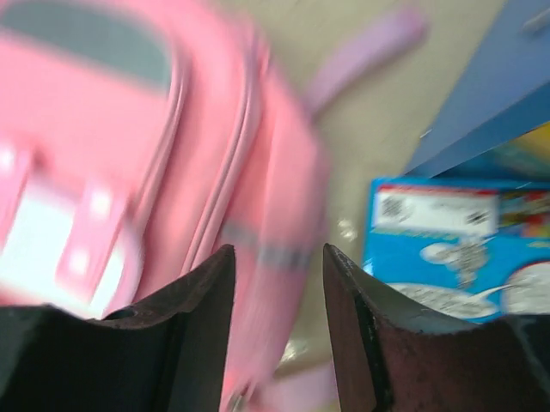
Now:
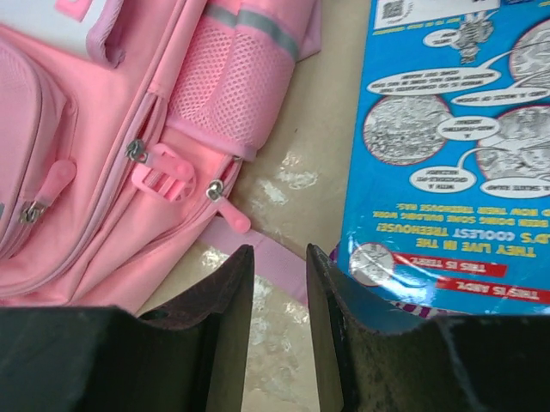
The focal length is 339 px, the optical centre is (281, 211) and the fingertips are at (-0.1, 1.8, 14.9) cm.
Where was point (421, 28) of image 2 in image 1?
[418, 238]
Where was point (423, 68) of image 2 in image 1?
[422, 282]
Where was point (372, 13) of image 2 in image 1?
[369, 207]
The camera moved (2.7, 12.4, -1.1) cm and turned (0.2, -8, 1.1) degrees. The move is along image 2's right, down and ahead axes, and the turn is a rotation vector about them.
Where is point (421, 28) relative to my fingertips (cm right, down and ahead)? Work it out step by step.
Same point in image 1: (418, 238)
Lens distortion: small
Without the rotation = (418, 238) rotated by (-0.2, 8, -1.1) degrees = (477, 238)
Disparity in y = 238 - 28 = 210 px
Pixels from centre = 238 - 211 = 27 px
Depth = (focal length * move down - pixels from centre * move ahead) / disparity = (339 * 12.4 - 27 * (-1.1)) / 210 = (4203.6 - (-29.7)) / 210 = 4233.3 / 210 = 20.2 cm
Right of the camera ~ 8.4 cm
Down from the camera ~ -11.1 cm
From the fingertips = (right, down, depth) - fingertips = (8.4, -11.1, 20.2) - (-0.1, 1.8, 14.9) = (8.5, -12.9, 5.3) cm
Is that point where the fingertips would close? no
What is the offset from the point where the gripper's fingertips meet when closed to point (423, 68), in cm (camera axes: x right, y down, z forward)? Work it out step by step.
Same point in image 1: (422, 282)
Lens distortion: small
Without the rotation = (422, 282) rotated by (-0.2, 8, -1.1) degrees = (483, 285)
Disparity in y = 285 - 68 = 217 px
Pixels from centre = 285 - 211 = 74 px
Depth = (focal length * move down - pixels from centre * move ahead) / disparity = (339 * 12.4 - 74 * (-1.1)) / 217 = (4203.6 - (-81.4)) / 217 = 4285 / 217 = 19.7 cm
Right of the camera = (x - centre x) * depth / focal length = (423 - 281) * 19.7 / 339 = 8.3 cm
Down from the camera = (y - centre y) * depth / focal length = (68 - 211) * 19.7 / 339 = -8.3 cm
From the fingertips = (right, down, depth) - fingertips = (8.3, -8.3, 19.7) - (-0.1, 1.8, 14.9) = (8.4, -10.1, 4.8) cm
Is that point where the fingertips would close? no
